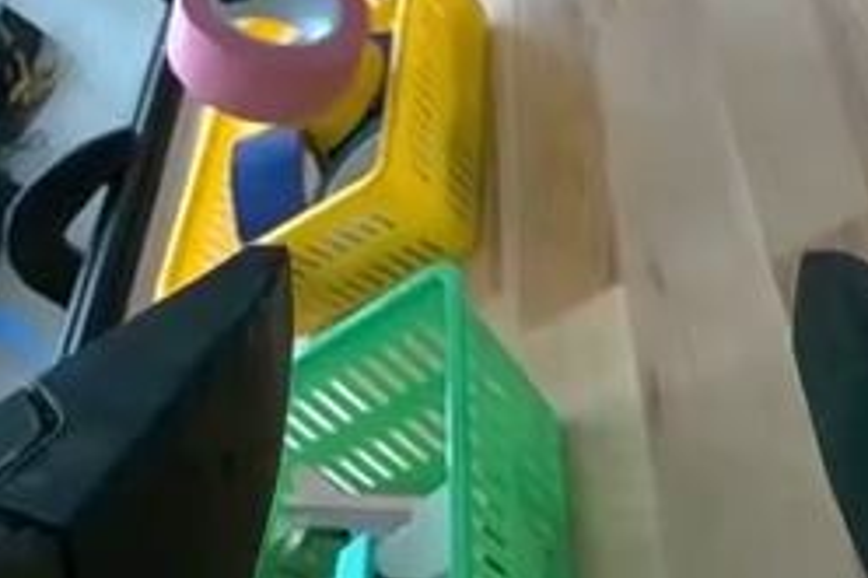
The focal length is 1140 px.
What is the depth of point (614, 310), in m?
0.326
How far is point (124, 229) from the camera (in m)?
0.581
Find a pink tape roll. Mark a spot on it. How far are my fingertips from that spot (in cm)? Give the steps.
Where the fingertips would meet: pixel (558, 324), depth ≈ 11.0 cm
Pink tape roll: pixel (271, 82), depth ≈ 34.5 cm
Forward = object depth − fingertip depth = 34.5 − 11.0 = 23.5 cm
Right of the fingertips ≈ -6.5 cm
Down from the fingertips ≈ -3.3 cm
Straight-line distance = √(forward² + right² + down²) = √(23.5² + (-6.5)² + (-3.3)²) = 24.6 cm
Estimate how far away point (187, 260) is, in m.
0.411
